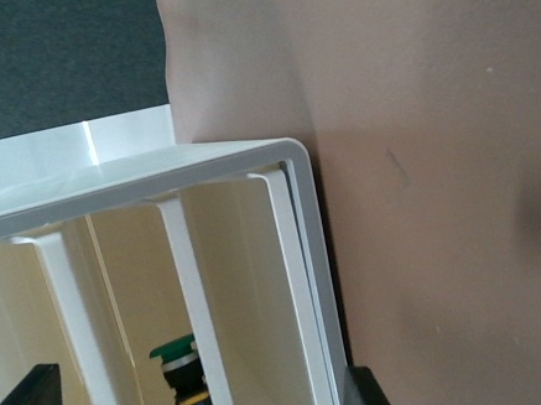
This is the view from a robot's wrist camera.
The camera sees point (218, 391) at a depth of 29 cm.
A straight line from point (500, 353) to point (492, 228) would be 5 cm long.
The z-distance from the camera to point (531, 102) is 15 cm.
Point (540, 68) lies at roughly 15 cm from the camera.
